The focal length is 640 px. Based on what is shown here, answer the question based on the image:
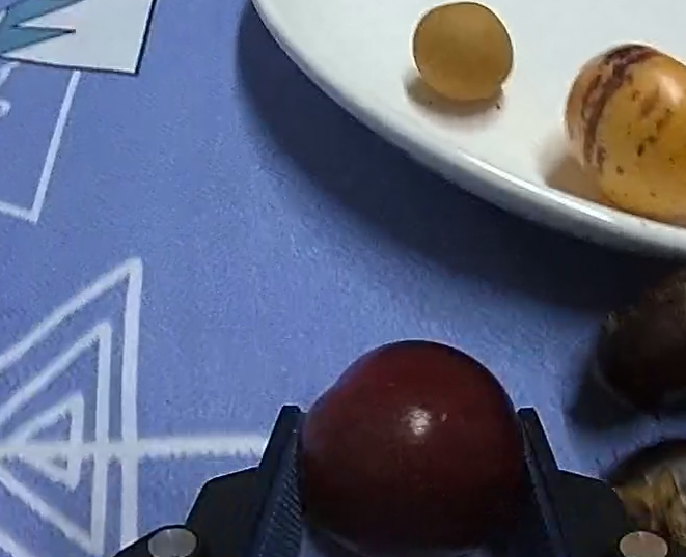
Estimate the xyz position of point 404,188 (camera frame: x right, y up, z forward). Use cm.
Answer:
(1.6, 2.4, 16.6)

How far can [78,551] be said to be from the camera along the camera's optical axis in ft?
0.38

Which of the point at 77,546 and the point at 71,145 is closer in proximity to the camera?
the point at 77,546

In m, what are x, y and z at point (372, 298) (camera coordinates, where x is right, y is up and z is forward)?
(0.007, -0.005, 0.149)

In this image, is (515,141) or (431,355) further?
(515,141)

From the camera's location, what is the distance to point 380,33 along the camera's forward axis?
190 mm

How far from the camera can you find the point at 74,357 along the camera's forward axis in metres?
0.14

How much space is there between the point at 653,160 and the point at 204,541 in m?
0.11

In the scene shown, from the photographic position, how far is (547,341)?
0.14m

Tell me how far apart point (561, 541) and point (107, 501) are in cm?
9.2

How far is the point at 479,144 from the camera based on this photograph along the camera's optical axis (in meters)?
0.16

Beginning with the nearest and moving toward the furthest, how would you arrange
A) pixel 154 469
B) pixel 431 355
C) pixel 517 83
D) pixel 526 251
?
1. pixel 431 355
2. pixel 154 469
3. pixel 526 251
4. pixel 517 83

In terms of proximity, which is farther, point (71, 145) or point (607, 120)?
point (71, 145)

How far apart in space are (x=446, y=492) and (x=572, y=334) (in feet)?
0.20

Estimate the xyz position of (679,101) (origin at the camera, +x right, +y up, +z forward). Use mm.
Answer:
(70, 37, 117)

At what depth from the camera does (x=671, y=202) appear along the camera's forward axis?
127mm

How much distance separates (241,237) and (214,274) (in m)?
0.01

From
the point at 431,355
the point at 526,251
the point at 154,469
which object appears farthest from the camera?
the point at 526,251

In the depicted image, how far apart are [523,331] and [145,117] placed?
0.13 metres

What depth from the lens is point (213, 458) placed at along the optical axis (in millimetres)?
129

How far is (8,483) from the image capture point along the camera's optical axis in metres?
0.12

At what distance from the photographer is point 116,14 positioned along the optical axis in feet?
0.72

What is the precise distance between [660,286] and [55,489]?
0.13 meters
